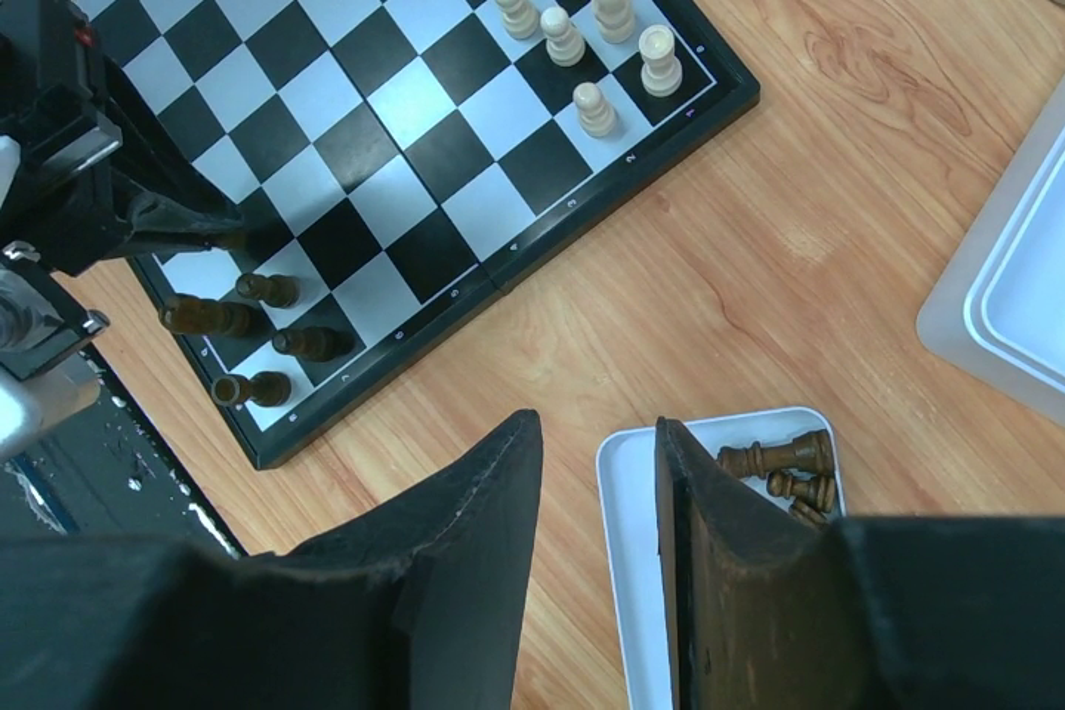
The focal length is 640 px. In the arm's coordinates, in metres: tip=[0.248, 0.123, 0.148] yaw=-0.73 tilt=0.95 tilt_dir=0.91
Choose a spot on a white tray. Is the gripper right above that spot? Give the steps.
White tray: pixel (624, 454)
Going straight down, the gripper lands at: (641, 413)
Offset right in the picture ≈ -0.008 m
Offset up in the picture ≈ -0.018 m
Picture right, in the arm's axes = (cos(yaw), sin(yaw)) = (cos(-0.73), sin(-0.73)) = (0.745, -0.667)
Picture up, in the arm's axes = (-sin(yaw), cos(yaw)) = (0.667, 0.745)
Move = offset right × picture right + offset up × picture up = -0.008 × (0.745, -0.667) + (-0.018) × (0.667, 0.745) = (-0.018, -0.008) m
New position = tip + move = (0.248, 0.123) + (-0.018, -0.008) = (0.230, 0.115) m
Length of the move = √((-0.018)² + (-0.008)²) = 0.01970 m
Lined up (within 0.02 m)? 0.01970 < 0.02, so yes
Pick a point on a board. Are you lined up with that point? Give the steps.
Board: pixel (367, 114)
Going straight down, the gripper lands at: (641, 413)
Offset right in the picture ≈ -0.123 m
Offset up in the picture ≈ 0.138 m
Picture right, in the arm's axes = (cos(yaw), sin(yaw)) = (cos(-0.73), sin(-0.73)) = (0.745, -0.667)
Picture up, in the arm's axes = (-sin(yaw), cos(yaw)) = (0.667, 0.745)
Move = offset right × picture right + offset up × picture up = -0.123 × (0.745, -0.667) + 0.138 × (0.667, 0.745) = (0.000, 0.185) m
New position = tip + move = (0.248, 0.123) + (0.000, 0.185) = (0.248, 0.308) m
Length of the move = √(0.000² + 0.185²) = 0.185 m
Lined up (within 0.02 m)? 0.185 ≥ 0.02, so no
